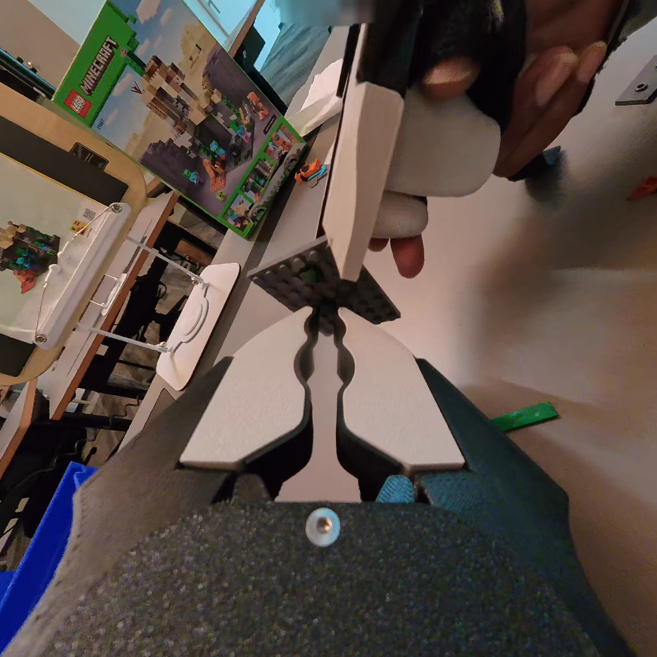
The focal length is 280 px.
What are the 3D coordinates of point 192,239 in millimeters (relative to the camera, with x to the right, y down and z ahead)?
(-863, -564, 1818)

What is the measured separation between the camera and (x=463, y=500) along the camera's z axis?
56 mm

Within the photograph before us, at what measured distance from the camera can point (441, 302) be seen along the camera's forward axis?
0.213m

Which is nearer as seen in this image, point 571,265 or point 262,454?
point 262,454

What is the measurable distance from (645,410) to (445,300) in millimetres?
116

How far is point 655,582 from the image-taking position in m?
0.108

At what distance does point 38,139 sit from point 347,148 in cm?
49.4

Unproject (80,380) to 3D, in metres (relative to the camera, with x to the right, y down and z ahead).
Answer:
(-1.170, 0.250, 1.342)

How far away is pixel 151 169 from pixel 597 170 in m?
0.484

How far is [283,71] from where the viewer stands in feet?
12.330

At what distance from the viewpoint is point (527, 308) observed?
6.84 inches

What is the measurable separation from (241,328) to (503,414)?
0.322 meters

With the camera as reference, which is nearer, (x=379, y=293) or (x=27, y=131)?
(x=379, y=293)

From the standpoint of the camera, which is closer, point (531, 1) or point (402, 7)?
point (402, 7)

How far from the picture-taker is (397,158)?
0.095 m

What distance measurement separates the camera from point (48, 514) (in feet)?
0.967

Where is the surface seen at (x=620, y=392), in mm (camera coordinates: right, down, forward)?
(139, 31, 134)

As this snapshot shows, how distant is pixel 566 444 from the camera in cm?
13.9

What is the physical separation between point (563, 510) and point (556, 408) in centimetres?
4.7

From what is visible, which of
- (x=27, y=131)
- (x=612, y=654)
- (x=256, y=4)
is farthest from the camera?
(x=256, y=4)

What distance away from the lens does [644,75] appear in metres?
0.179

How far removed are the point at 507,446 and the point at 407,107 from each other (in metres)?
0.104

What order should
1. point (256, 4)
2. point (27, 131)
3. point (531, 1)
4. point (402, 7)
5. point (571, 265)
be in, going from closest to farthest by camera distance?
point (402, 7) < point (531, 1) < point (571, 265) < point (27, 131) < point (256, 4)
